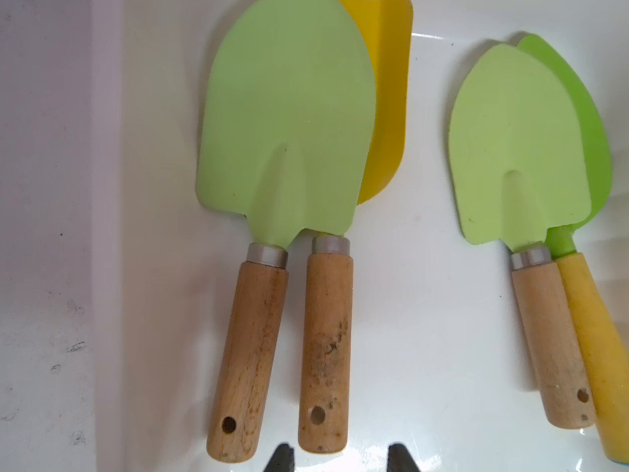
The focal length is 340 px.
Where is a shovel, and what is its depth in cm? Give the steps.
Position in the image: (517, 165)
Edge pixels: (499, 43), (555, 425)
Span in the image = √((555 − 499)² + (425 − 43)²) = 386 px
Real span ≈ 18.8 cm
Distance from the camera = focal length × real span ÷ span in the image = 340 × 18.8 ÷ 386 = 16.6 cm
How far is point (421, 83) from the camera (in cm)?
17.8
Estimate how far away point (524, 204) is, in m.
0.182
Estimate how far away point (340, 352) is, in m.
0.144
